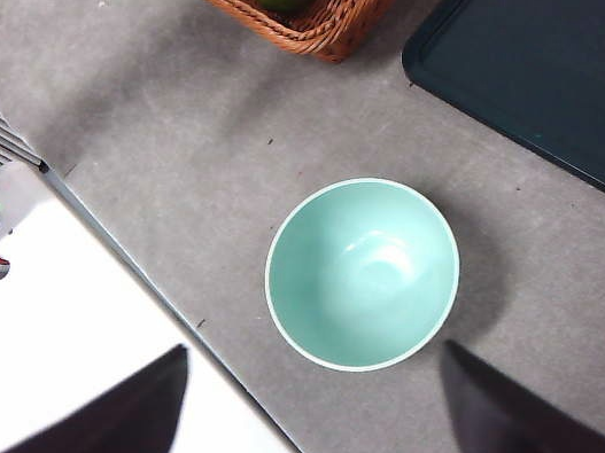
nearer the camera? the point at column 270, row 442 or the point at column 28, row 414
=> the point at column 270, row 442
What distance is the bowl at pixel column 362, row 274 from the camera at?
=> around 36.3 cm
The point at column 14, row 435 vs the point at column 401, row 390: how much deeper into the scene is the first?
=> around 9.5 cm
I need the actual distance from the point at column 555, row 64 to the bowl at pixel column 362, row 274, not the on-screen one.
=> around 20.2 cm
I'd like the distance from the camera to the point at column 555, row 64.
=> around 36.6 cm
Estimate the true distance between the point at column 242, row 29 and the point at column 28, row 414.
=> around 38.6 cm
